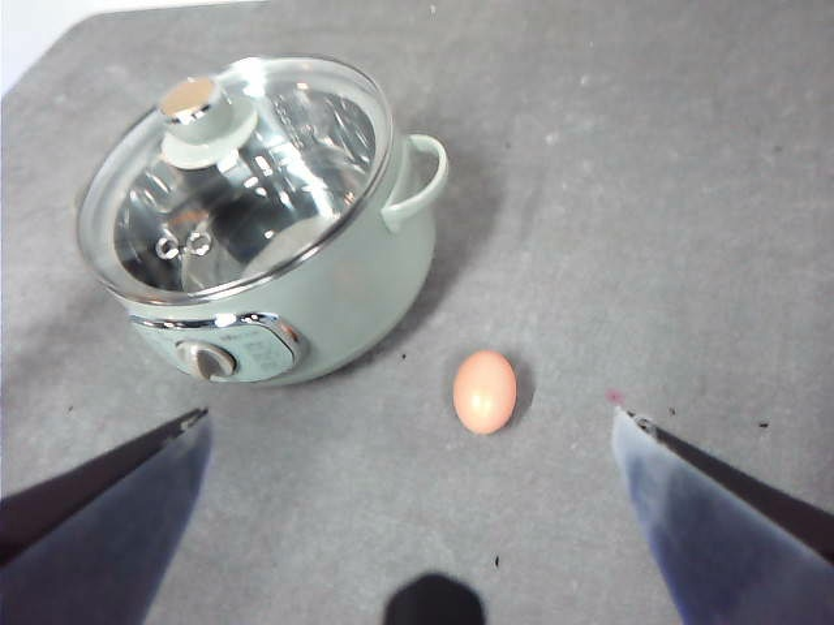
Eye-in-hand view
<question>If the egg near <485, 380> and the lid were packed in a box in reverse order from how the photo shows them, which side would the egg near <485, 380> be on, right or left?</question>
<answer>left</answer>
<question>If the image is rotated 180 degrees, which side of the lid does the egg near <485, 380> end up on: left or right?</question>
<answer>left</answer>
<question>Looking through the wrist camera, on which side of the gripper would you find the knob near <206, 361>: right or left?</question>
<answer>left</answer>
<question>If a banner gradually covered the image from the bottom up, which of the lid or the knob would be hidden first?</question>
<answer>the knob</answer>
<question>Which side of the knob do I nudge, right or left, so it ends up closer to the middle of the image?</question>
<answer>left</answer>
